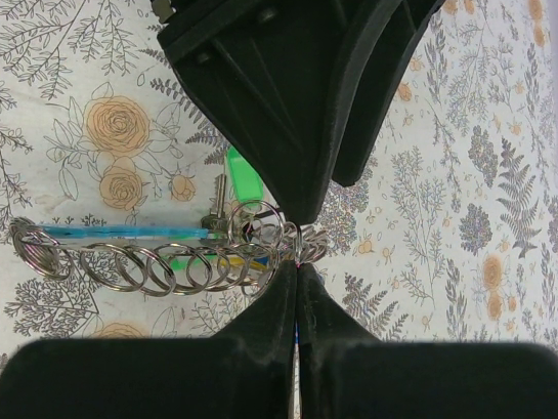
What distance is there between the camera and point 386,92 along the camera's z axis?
0.518ft

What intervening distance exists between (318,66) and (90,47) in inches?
7.87

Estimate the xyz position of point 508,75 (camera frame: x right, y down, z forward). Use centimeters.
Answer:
(29.5, -17.3, 50.1)

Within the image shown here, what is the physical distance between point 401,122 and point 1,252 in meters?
0.34

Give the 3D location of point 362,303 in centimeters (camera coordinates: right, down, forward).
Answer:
(7.6, 8.5, 35.6)

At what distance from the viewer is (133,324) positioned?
0.854 feet

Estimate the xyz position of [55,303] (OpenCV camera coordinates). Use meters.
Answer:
(-0.132, 0.056, 0.240)

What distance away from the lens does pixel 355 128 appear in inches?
6.72

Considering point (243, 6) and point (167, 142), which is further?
point (167, 142)

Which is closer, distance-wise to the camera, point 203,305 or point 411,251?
point 203,305

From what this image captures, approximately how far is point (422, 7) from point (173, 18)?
0.08m

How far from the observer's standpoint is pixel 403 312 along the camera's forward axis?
381mm

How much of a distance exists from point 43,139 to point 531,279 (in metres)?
0.55

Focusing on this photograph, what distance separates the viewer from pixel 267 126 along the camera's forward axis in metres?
0.14

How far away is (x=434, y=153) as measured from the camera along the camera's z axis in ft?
1.37

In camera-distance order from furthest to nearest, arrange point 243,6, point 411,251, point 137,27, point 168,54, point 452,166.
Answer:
point 452,166
point 411,251
point 137,27
point 168,54
point 243,6

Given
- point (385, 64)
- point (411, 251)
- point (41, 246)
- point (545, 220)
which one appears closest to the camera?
point (385, 64)

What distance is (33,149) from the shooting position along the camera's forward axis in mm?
240

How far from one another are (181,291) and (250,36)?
18.8 centimetres

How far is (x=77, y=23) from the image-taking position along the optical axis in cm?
25.7

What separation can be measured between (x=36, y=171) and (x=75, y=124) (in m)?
0.04

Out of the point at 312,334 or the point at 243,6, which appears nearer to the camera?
the point at 312,334

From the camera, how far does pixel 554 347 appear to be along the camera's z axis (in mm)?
519
